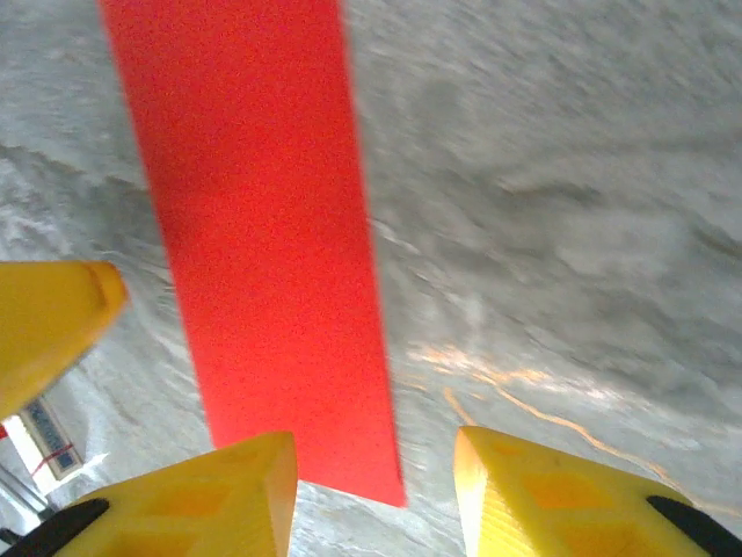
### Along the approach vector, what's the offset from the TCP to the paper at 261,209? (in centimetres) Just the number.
7.6

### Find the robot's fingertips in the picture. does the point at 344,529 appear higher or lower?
lower

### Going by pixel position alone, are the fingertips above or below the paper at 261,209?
below

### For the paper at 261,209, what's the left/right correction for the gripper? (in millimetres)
37 to the left

